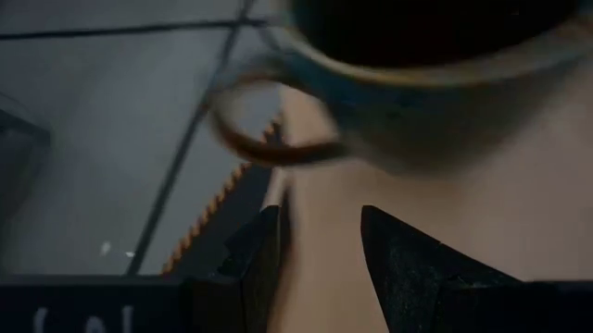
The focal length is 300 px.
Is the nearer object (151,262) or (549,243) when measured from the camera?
(549,243)

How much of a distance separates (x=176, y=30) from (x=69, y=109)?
0.913 meters

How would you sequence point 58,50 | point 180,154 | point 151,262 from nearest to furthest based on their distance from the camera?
point 151,262 < point 180,154 < point 58,50

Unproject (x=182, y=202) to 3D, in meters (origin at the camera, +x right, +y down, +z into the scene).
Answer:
(-0.556, 0.156, 1.440)

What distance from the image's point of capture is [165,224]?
1.420 meters

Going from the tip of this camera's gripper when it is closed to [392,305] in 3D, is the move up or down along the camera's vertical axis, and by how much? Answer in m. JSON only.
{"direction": "down", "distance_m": 0.018}

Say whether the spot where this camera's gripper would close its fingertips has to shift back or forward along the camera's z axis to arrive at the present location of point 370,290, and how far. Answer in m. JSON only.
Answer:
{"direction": "forward", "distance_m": 0.039}

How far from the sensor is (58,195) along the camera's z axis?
1722 mm

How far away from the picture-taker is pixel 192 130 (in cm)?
161.0

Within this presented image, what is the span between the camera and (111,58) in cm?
213.9

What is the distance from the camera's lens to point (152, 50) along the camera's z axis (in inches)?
79.70

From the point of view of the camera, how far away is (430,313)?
2.48 inches

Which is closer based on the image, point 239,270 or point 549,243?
point 239,270

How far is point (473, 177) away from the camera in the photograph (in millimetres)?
156

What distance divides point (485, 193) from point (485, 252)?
0.029 metres

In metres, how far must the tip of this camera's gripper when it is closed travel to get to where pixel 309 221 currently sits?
0.064

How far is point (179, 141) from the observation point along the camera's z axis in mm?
1608

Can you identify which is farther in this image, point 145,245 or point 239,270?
point 145,245

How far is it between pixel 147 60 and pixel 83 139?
0.651 metres

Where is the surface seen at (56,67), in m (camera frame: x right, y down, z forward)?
(-1.892, -0.796, 2.316)

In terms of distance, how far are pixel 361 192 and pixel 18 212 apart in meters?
2.349

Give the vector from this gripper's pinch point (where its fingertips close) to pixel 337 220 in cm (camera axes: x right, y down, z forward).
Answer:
(1.2, 0.9, 5.8)

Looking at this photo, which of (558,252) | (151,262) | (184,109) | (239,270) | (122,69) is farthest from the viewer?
(122,69)

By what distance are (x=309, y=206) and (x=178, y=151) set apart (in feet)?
5.080

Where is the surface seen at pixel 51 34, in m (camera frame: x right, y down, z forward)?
(-2.142, -1.173, 2.574)

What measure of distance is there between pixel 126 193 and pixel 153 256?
0.417 m

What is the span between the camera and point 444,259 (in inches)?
2.61
